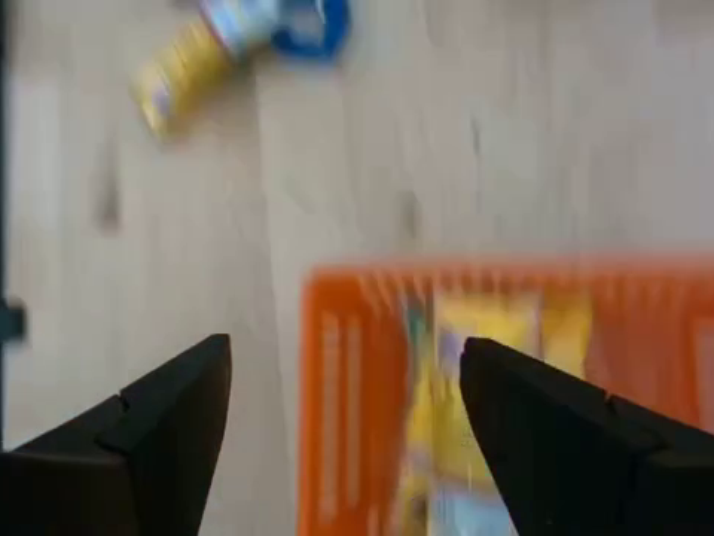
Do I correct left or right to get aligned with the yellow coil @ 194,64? left
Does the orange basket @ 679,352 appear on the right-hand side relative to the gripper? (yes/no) yes
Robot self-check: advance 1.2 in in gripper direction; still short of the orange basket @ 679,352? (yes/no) yes
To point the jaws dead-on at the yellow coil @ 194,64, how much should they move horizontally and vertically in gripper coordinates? left by 6.7 cm; up by 6.9 cm
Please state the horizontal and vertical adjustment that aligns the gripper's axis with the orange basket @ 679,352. right by 13.8 cm; down by 3.9 cm
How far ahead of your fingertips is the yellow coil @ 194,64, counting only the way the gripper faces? 18.6 cm
